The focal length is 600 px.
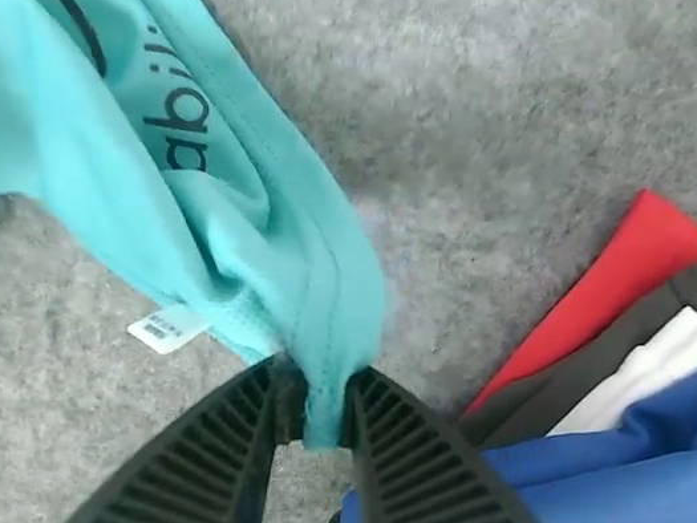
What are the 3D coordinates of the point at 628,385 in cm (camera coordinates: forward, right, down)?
(18.5, 8.7, 3.9)

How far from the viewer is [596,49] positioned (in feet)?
0.640

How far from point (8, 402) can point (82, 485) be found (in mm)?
42

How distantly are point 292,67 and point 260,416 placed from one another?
0.123 meters

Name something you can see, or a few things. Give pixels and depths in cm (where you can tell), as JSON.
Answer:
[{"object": "blue shirt", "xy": [639, 507], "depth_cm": 15.4}, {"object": "teal shirt", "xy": [81, 124]}]

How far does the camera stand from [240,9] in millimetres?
188

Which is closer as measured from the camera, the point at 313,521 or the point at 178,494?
the point at 178,494

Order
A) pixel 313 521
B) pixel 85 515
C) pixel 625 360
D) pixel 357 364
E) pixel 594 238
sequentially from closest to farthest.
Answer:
pixel 85 515
pixel 357 364
pixel 625 360
pixel 594 238
pixel 313 521

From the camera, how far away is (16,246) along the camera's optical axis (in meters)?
0.205

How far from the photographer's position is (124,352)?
21.7 centimetres

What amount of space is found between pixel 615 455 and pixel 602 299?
2.27 inches

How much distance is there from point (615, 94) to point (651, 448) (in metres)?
0.113

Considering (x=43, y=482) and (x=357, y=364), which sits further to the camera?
(x=43, y=482)

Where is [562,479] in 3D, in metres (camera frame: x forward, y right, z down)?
(0.167, 0.060, 0.061)

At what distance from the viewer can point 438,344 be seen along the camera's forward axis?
0.222 meters

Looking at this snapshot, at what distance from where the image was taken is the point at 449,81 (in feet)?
0.643

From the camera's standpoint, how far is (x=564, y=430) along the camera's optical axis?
0.631 feet

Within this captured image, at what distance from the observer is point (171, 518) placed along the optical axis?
3.28 inches
